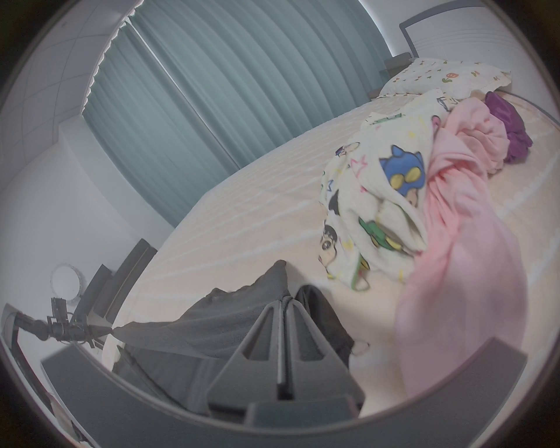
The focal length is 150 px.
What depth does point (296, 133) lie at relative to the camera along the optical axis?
118.3 centimetres

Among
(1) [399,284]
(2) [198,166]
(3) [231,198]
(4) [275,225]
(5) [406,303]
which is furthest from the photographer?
(2) [198,166]

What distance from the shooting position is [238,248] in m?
0.286

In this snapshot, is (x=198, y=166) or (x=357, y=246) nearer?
(x=357, y=246)

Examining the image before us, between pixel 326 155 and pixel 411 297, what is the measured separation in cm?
39.0

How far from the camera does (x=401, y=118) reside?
0.336 ft

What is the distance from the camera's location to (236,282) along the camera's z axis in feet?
0.716

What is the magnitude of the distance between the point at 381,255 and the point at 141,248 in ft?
8.485

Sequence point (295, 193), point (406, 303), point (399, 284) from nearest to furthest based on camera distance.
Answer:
point (406, 303) → point (399, 284) → point (295, 193)

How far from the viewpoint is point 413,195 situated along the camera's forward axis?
93mm

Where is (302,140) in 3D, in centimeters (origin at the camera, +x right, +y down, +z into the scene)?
(11.8, -44.2, 73.0)

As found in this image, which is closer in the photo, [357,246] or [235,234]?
[357,246]

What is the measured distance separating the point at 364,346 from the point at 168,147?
203.4 centimetres

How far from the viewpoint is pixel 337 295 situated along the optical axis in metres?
0.130

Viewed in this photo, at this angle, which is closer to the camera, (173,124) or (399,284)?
(399,284)

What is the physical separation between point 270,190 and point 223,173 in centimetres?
130.2

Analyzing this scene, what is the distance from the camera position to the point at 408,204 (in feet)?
0.255

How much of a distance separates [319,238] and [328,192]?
6.1cm

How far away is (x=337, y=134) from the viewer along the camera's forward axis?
0.473 meters

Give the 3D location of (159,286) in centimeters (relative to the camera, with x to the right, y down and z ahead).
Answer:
(-36.4, 19.0, 36.3)

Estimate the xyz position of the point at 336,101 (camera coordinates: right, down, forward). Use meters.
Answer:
(0.461, -1.003, 0.977)

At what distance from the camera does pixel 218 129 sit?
1194 mm

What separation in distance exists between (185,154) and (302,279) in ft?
5.923
